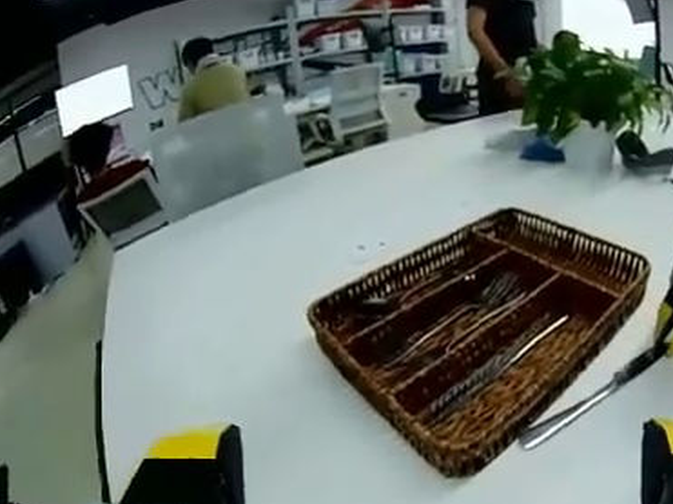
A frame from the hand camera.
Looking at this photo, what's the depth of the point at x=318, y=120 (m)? 3.039 m
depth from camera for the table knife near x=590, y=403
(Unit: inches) 10.8 in
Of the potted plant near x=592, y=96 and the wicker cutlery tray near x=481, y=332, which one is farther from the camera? the potted plant
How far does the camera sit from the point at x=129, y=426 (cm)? 38.5 cm
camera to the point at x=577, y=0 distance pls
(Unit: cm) 387.0 cm
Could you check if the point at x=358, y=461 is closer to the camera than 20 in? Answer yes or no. yes
